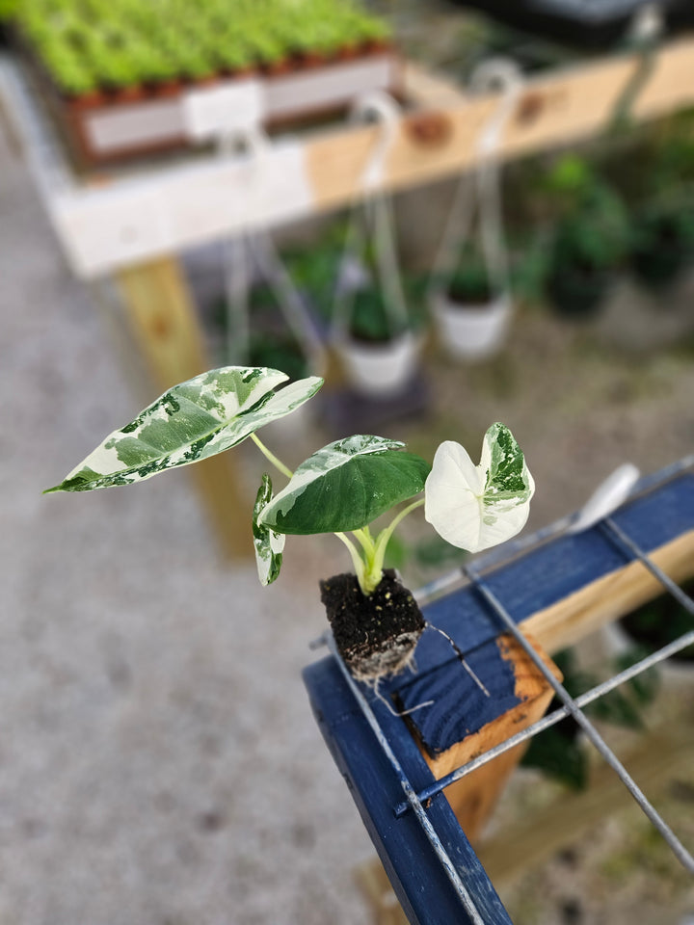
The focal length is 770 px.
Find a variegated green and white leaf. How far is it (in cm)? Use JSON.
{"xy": [190, 426], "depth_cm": 30.5}
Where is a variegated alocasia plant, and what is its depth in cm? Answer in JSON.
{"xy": [325, 474], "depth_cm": 28.5}
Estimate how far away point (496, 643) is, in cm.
35.2
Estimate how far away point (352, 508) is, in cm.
27.9
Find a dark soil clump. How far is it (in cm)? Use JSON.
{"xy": [372, 624], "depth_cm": 32.8}
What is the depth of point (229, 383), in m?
0.306
